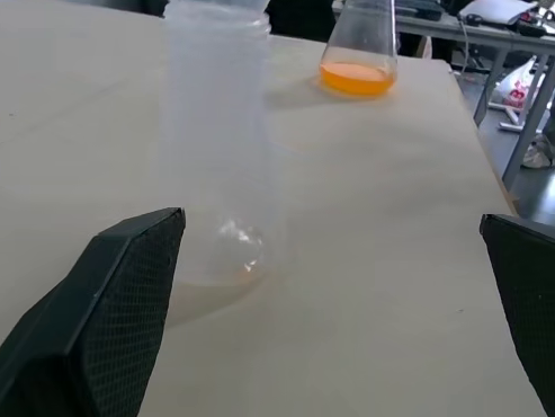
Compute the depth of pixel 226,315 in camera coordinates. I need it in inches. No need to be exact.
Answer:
Close to 8 in.
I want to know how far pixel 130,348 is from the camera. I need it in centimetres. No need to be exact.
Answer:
The depth is 7 cm.
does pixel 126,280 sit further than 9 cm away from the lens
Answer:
No
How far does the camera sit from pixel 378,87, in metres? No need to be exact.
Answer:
Estimated at 0.49 m.
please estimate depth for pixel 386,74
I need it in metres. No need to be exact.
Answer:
Close to 0.48 m.
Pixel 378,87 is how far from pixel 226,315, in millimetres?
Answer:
Close to 364 mm.
